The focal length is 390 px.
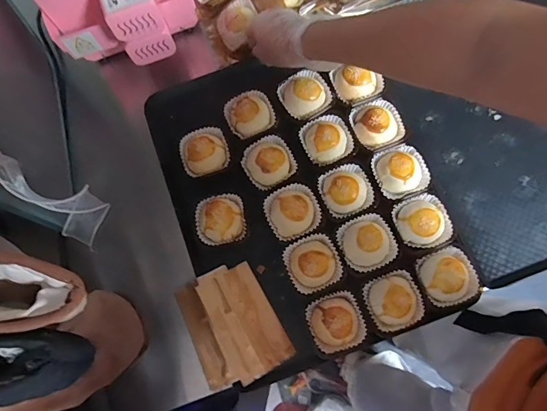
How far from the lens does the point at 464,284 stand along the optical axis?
0.490 m

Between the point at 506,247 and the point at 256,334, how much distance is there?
35.8cm

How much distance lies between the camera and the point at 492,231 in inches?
21.09

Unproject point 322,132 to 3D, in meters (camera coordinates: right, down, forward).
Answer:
(0.067, -0.099, 0.534)

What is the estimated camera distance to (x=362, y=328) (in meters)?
0.484

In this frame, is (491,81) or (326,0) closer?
(491,81)

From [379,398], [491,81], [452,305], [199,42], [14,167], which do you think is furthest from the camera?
[379,398]

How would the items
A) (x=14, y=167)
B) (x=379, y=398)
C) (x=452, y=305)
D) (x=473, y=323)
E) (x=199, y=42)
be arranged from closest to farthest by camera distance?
1. (x=14, y=167)
2. (x=452, y=305)
3. (x=473, y=323)
4. (x=199, y=42)
5. (x=379, y=398)

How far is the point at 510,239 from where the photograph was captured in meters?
0.532

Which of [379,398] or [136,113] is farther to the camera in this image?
[379,398]

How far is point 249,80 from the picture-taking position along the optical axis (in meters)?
0.591

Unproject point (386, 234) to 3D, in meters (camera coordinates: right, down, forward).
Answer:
(0.146, 0.037, 0.504)

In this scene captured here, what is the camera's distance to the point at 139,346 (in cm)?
51.6

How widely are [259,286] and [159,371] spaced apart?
384mm

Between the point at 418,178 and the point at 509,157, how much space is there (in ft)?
0.511

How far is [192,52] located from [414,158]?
424mm

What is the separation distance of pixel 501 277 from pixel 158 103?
555mm

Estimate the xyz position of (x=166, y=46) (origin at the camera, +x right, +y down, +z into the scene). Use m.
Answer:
(-0.155, -0.229, 0.559)

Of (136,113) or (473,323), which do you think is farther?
(136,113)

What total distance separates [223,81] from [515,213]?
0.465m

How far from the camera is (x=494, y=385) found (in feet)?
1.321

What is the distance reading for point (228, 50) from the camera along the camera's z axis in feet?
2.008

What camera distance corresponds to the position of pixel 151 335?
0.812m
